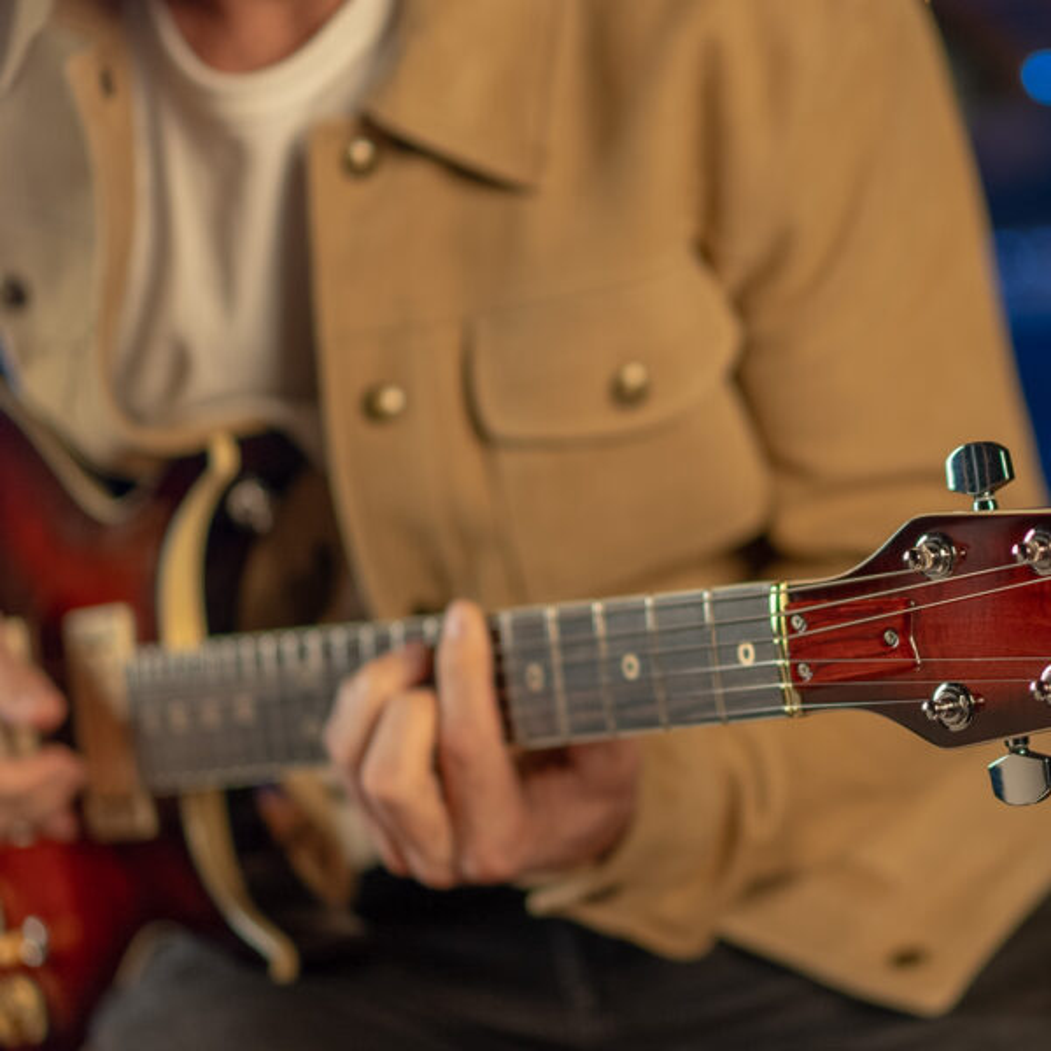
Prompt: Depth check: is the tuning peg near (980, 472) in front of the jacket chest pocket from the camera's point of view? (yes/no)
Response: yes

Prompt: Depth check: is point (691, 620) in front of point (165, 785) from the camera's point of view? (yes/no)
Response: yes

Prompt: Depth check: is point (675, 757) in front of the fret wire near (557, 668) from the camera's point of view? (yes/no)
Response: no

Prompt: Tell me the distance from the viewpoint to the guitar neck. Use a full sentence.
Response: The distance from the camera to the guitar neck is 81.9 cm.

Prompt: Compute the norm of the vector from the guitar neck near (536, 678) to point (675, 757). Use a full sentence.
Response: The guitar neck near (536, 678) and point (675, 757) sit about 14.7 cm from each other.

